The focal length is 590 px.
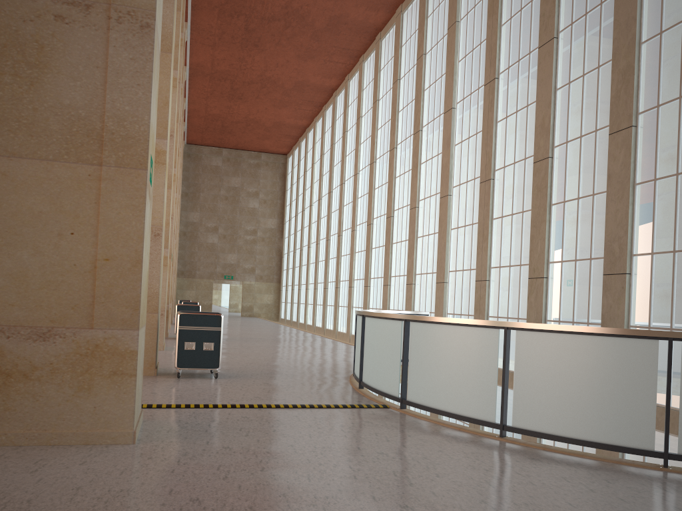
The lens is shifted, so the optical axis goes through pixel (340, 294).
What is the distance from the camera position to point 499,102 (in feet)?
66.6

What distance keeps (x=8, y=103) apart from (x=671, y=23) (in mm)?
13392

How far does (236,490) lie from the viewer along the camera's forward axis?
592 cm

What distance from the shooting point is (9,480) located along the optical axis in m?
5.89

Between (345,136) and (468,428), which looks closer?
(468,428)

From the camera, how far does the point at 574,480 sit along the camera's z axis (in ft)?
22.5

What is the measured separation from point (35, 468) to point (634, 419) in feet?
23.9

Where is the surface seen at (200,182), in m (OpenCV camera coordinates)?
(-14.41, -11.41, 60.29)

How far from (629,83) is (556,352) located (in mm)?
9077

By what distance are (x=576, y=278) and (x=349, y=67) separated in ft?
90.0

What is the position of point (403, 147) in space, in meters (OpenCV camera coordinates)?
(3.08, -7.27, 29.17)

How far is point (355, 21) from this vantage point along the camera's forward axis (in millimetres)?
32210

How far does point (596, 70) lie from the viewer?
50.9 feet

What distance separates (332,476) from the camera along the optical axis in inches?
257

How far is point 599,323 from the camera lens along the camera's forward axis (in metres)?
14.9

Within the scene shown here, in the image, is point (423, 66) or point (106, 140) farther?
point (423, 66)

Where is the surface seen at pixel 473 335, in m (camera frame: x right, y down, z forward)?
(2.12, 0.66, 9.38)

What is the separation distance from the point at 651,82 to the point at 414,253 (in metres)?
14.0

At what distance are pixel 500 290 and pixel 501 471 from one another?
13.2 meters

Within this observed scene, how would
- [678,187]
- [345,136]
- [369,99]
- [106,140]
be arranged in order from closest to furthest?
[106,140] → [678,187] → [369,99] → [345,136]

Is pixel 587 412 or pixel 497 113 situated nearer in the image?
pixel 587 412

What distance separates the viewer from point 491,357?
9.10 m

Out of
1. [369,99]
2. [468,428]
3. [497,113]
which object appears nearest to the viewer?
[468,428]
